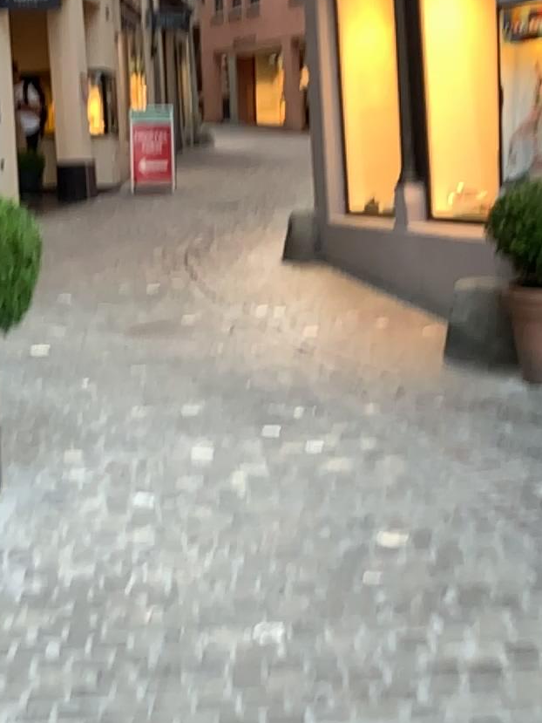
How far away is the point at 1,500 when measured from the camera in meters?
4.81

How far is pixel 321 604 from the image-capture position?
371 cm

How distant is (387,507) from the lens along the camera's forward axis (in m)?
4.60

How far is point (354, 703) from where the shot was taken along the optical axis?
309cm

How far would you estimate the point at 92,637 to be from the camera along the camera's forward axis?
11.5 feet
